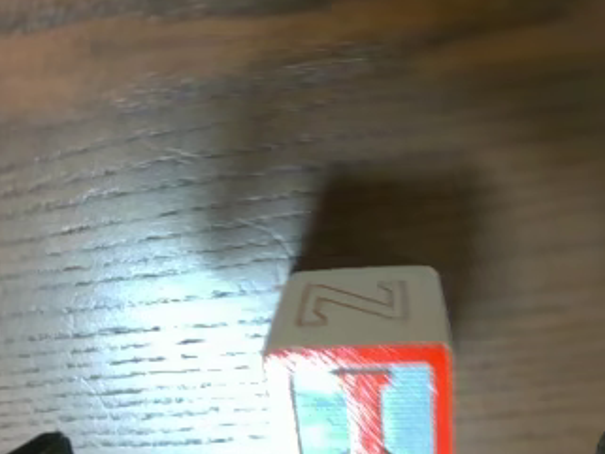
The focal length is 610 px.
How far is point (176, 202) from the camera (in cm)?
11.9
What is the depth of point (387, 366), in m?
0.10
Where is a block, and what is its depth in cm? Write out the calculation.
Pixel: (359, 351)
Opposite edges: (268, 387), (450, 377)
Span in pixels = sqrt((450 - 268)^2 + (387 - 377)^2) = 182 px
Real span ≈ 2.9 cm
Distance from the camera = focal length * real span / span in pixels = 610 * 2.9 / 182 = 9.7 cm
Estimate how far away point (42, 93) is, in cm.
11.3
